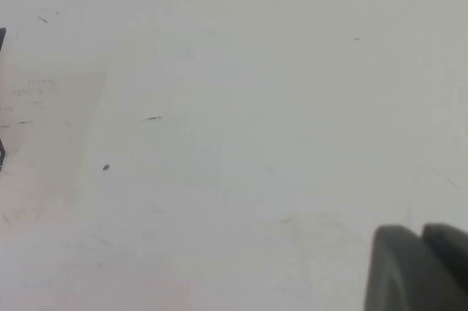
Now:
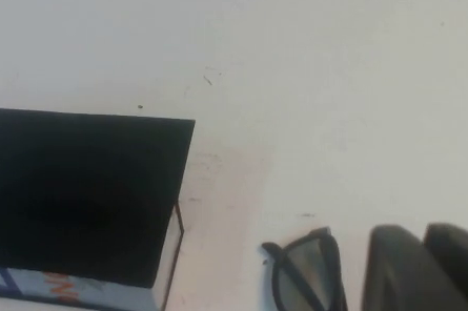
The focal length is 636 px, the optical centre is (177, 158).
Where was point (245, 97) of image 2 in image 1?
[83, 28]
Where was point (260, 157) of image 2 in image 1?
[99, 75]
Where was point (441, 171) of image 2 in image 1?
[293, 61]
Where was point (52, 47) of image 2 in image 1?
out of view
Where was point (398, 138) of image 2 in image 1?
[246, 40]
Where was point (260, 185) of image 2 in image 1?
[99, 99]
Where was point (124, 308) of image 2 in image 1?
out of view
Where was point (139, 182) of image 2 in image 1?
out of view
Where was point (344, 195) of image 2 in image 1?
[192, 95]
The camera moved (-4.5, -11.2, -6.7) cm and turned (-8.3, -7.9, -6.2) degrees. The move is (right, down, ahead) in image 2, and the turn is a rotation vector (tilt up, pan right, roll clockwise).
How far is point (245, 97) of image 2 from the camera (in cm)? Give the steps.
In image 1: (83, 28)
Lens distortion: small
Corrected for the turn = (83, 28) rotated by (8.3, 7.9, 6.2) degrees = (189, -75)
Shift in y = -75 − 97 = -172 px
Pixels from centre = -75 − 158 = -233 px
Depth = (focal length × move down − pixels from centre × move ahead) / shift = (636 × (-11.2) − (-233) × (-6.7)) / (-172) = (-7123.2 − 1561.1) / (-172) = -8684.3 / (-172) = 50.5 cm
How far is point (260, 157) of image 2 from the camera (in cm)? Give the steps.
In image 1: (99, 75)
Lens distortion: small
Corrected for the turn = (99, 75) rotated by (8.3, 7.9, 6.2) degrees = (201, -24)
Shift in y = -24 − 157 = -181 px
Pixels from centre = -24 − 158 = -182 px
Depth = (focal length × move down − pixels from centre × move ahead) / shift = (636 × (-11.2) − (-182) × (-6.7)) / (-181) = (-7123.2 − 1219.4) / (-181) = -8342.6 / (-181) = 46.1 cm
